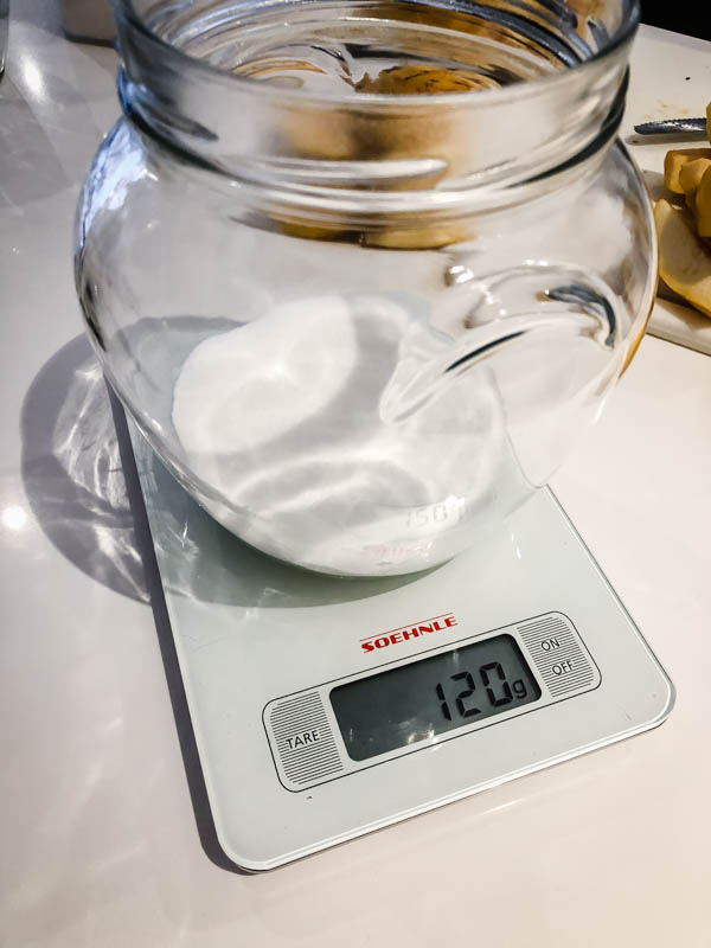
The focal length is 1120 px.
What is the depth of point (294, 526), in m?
0.35
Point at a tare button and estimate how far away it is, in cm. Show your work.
Position in the image: (301, 740)
Edge pixels: (290, 696), (312, 782)
Apparent span = sqrt((312 - 290)^2 + (782 - 696)^2) = 89 px
Real span: about 2.7 cm
Depth = focal length * real span / apparent span = 1120 * 2.7 / 89 = 34.0 cm
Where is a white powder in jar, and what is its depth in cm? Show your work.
Position in the image: (332, 437)
Edge pixels: (183, 366), (484, 499)
Apparent span = sqrt((484 - 183)^2 + (499 - 366)^2) = 329 px
Real span: about 10.4 cm
Depth = focal length * real span / apparent span = 1120 * 10.4 / 329 = 35.4 cm
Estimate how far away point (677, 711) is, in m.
0.36
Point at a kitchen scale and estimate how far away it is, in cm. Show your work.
Position in the image: (386, 672)
Edge pixels: (183, 677), (657, 667)
Apparent span = sqrt((657 - 183)^2 + (677 - 667)^2) = 474 px
Real span: about 15.0 cm
Depth = focal length * real span / apparent span = 1120 * 15.0 / 474 = 35.4 cm
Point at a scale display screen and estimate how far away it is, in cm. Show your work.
Position in the image: (433, 697)
Edge pixels: (338, 725), (527, 666)
Apparent span = sqrt((527 - 338)^2 + (725 - 666)^2) = 198 px
Real span: about 6.2 cm
Depth = focal length * real span / apparent span = 1120 * 6.2 / 198 = 35.1 cm
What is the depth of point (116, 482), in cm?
41.3
